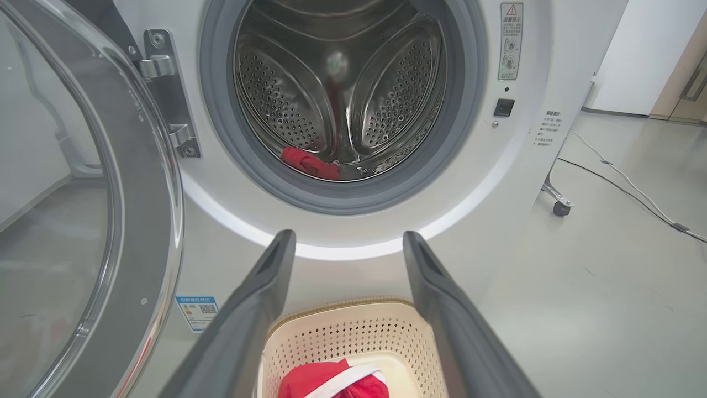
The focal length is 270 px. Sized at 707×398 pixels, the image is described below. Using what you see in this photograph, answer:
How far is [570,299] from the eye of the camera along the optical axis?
2.131ft

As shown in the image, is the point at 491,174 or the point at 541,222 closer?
the point at 491,174

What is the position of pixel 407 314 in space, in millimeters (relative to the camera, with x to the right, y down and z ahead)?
(90, 197, 445)

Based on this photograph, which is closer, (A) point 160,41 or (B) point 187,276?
(A) point 160,41

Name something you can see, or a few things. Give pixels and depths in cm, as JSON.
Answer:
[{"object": "drum", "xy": [337, 88], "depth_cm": 37.2}]

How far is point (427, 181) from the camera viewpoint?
1.215 ft

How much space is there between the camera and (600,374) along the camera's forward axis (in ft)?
1.619

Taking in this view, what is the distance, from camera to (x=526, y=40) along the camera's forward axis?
0.936ft

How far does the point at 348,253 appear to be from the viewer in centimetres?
41.9

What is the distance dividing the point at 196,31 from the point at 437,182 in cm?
33.0

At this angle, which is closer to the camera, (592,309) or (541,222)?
(592,309)

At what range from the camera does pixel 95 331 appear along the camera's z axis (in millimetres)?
194

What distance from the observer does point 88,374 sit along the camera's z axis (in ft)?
0.583

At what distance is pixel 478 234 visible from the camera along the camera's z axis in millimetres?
411

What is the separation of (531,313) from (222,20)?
0.775 m

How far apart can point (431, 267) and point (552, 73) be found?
0.331 metres

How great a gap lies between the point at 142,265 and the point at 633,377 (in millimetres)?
824

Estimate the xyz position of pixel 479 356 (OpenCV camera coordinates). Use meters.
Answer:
(0.025, 0.032, 0.052)
